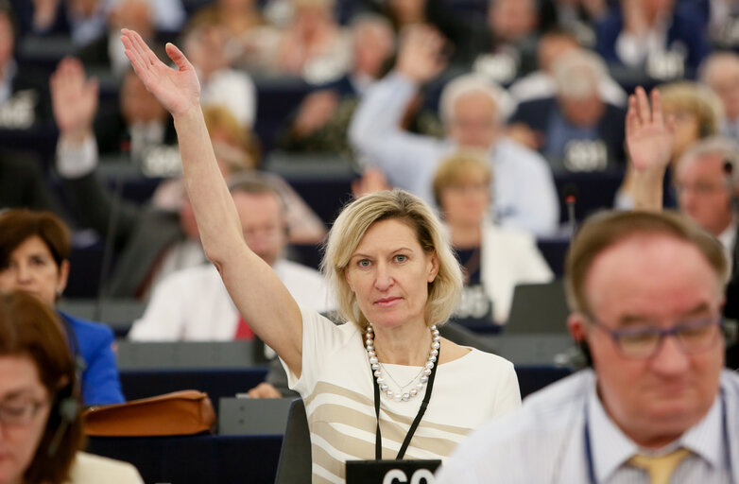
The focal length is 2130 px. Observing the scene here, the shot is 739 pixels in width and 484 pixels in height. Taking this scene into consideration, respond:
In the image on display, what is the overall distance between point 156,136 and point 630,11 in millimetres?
5156

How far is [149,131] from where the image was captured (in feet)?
43.6

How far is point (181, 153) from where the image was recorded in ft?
15.6

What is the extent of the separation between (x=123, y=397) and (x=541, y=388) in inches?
51.3

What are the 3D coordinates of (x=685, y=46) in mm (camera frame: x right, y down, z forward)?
(2518, -1555, 16963)

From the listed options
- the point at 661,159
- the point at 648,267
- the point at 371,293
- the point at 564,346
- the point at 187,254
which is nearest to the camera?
the point at 648,267

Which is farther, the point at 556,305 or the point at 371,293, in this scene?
the point at 556,305

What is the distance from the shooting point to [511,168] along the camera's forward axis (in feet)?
40.6

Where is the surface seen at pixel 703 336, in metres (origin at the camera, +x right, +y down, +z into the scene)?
(0.45, 0.13, 2.89)

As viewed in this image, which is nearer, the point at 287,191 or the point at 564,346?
the point at 564,346

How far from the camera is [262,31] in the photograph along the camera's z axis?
17660mm

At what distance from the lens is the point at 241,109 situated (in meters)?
15.0

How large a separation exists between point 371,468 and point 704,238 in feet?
5.28

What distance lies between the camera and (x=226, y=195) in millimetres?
4823

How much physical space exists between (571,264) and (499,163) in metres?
9.39

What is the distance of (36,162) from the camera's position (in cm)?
1195

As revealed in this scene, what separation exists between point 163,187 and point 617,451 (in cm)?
899

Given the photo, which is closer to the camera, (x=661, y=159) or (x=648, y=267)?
(x=648, y=267)

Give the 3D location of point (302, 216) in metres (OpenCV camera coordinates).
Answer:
(-0.36, -0.13, 11.42)

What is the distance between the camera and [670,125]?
20.2ft

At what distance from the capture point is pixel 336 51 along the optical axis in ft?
55.7

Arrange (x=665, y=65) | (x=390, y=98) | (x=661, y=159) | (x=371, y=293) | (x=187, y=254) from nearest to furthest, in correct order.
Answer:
(x=371, y=293), (x=661, y=159), (x=187, y=254), (x=390, y=98), (x=665, y=65)

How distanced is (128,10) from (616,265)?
13402 mm
